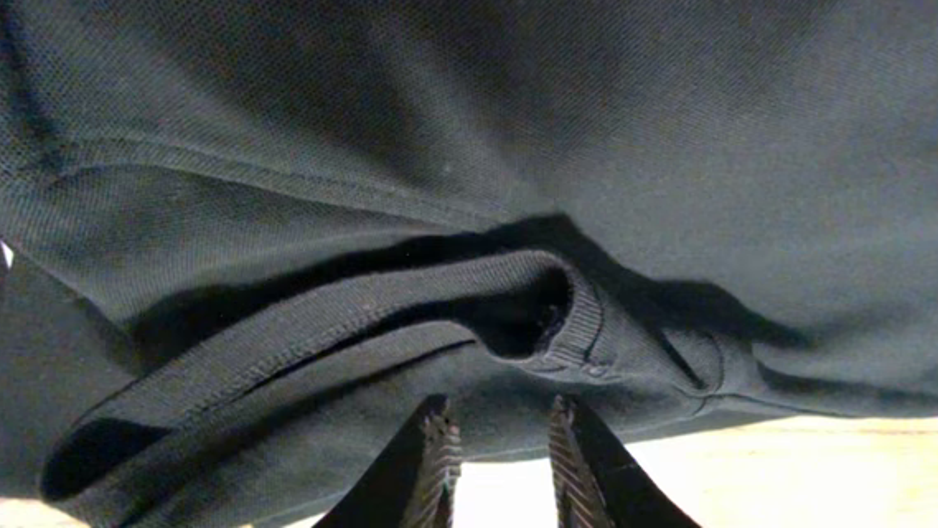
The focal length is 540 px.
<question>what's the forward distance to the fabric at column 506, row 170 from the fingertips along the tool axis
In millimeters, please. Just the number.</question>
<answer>49</answer>
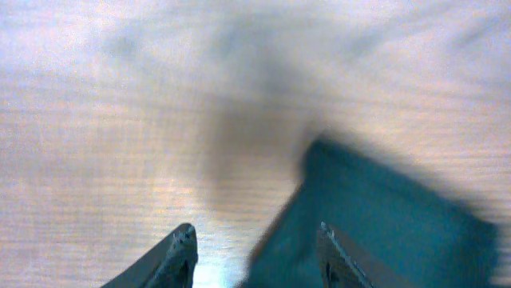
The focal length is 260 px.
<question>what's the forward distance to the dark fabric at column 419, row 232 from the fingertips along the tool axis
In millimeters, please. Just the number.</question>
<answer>66</answer>
